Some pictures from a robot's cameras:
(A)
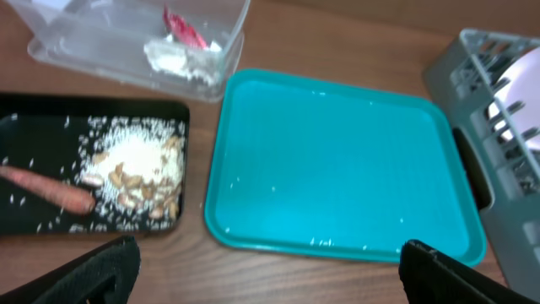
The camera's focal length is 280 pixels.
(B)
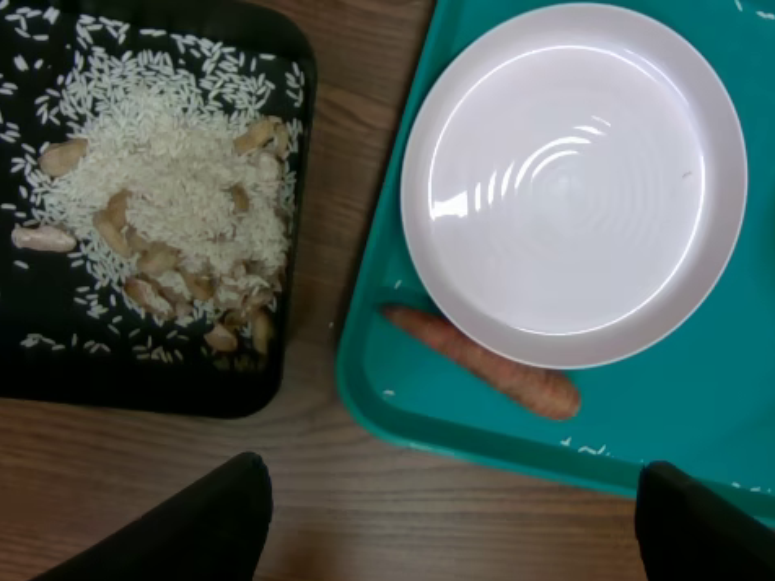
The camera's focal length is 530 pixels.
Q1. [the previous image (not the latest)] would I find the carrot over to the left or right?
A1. Left.

